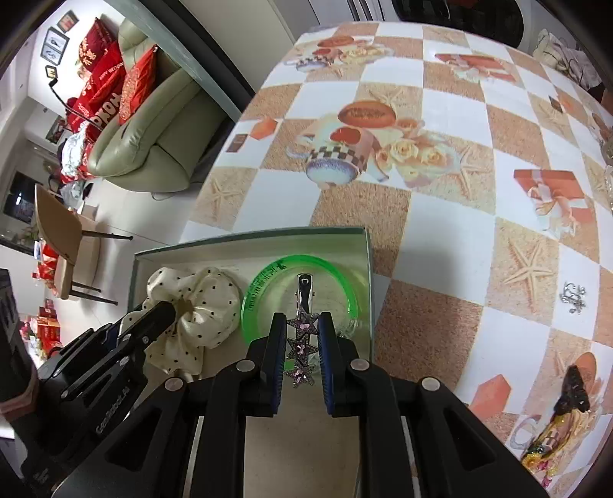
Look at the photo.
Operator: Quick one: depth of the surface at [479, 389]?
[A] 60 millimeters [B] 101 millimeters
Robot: B
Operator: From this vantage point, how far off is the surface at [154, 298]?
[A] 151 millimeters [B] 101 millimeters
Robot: A
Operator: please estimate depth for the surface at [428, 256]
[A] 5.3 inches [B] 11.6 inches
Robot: A
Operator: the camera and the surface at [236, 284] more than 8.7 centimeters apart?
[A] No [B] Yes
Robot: B
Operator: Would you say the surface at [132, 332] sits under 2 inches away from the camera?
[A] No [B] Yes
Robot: A
